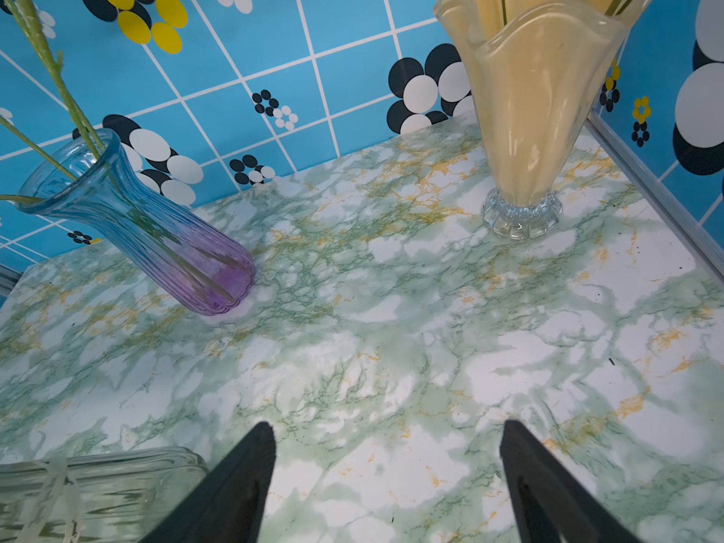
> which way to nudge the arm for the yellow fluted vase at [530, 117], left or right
Right
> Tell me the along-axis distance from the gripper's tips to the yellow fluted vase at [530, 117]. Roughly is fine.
20 centimeters
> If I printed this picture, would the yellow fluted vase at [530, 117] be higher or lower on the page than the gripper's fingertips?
Higher
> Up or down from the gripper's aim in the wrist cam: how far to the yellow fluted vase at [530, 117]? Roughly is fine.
Up: 8 centimeters
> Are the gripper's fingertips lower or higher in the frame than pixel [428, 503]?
Higher
